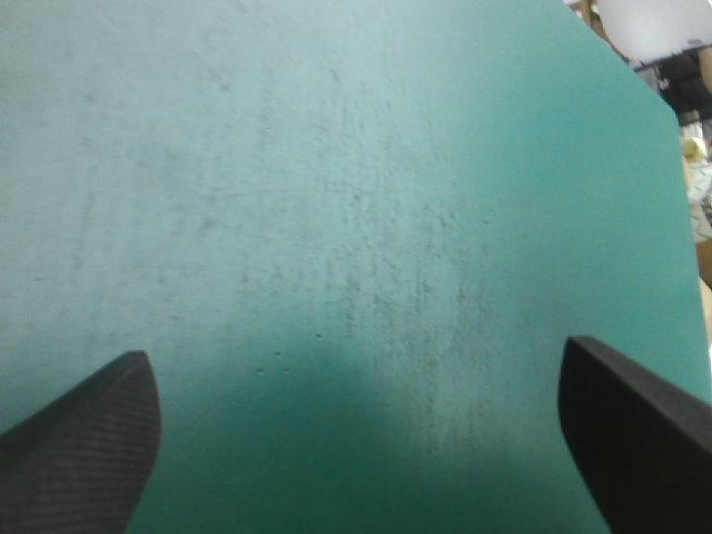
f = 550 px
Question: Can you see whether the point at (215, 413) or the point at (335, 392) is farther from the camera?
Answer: the point at (335, 392)

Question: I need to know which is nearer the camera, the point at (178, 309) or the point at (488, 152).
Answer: the point at (178, 309)

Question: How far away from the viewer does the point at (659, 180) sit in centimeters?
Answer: 83.5 centimetres

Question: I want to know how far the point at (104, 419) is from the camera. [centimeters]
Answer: 9.7 centimetres

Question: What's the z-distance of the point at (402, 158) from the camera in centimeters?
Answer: 40.4 centimetres

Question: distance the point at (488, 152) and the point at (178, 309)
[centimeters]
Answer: 33.0 centimetres

